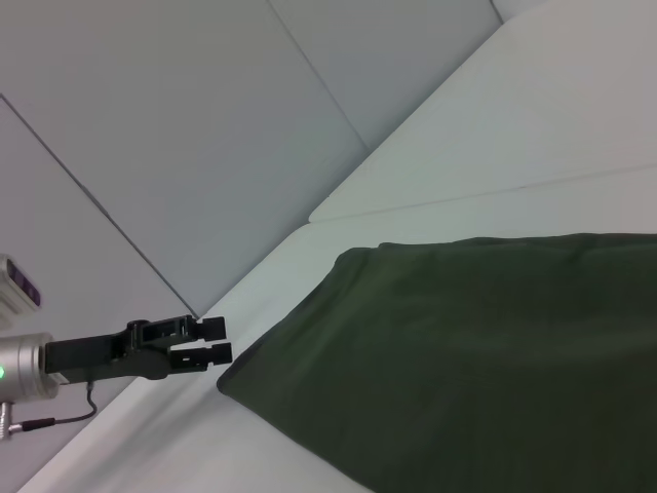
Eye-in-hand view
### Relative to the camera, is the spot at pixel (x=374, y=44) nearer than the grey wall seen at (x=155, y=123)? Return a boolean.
False

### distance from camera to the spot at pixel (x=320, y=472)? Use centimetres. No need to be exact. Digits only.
41

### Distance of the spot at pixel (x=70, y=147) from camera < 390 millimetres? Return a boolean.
False

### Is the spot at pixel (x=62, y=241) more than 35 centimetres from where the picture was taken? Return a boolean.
True

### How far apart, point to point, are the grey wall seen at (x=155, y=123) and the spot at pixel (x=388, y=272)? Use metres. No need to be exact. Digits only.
0.42

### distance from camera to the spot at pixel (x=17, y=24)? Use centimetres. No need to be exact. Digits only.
74

